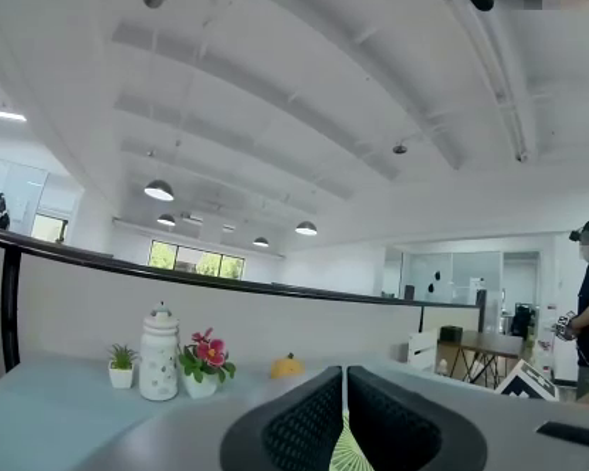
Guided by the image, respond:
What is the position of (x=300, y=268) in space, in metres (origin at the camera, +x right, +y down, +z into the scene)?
(0.150, 0.958, 6.150)

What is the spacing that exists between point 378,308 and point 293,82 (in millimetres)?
3240

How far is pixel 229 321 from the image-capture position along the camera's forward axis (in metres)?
0.611

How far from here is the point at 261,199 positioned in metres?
6.327

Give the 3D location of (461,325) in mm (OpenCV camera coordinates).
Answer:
(1617, 871, 1564)

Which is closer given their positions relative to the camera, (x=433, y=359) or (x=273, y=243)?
(x=433, y=359)

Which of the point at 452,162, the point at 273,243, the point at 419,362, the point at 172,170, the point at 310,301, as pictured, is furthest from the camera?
the point at 273,243

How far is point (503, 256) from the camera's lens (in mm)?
3483

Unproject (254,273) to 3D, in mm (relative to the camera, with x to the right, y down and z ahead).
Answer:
(-1074, 986, 5714)

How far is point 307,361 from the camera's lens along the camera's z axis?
70.8 cm

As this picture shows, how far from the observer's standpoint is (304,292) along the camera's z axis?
769 millimetres

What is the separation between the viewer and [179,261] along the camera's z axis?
5.371 metres

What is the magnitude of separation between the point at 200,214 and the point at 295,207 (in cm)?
260.2

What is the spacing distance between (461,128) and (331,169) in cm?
280.8

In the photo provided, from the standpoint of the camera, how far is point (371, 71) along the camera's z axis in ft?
6.964

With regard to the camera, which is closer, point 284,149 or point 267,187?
point 284,149

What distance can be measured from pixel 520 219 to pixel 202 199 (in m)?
7.263

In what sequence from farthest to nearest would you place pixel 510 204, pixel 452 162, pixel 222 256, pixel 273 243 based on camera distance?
pixel 273 243 > pixel 222 256 > pixel 452 162 > pixel 510 204

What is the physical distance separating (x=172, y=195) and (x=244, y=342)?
369.9 centimetres

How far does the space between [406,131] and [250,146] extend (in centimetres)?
299.7

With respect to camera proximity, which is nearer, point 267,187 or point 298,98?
point 298,98

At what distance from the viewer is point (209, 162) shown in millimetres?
4946

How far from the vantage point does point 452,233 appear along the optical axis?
3232 millimetres
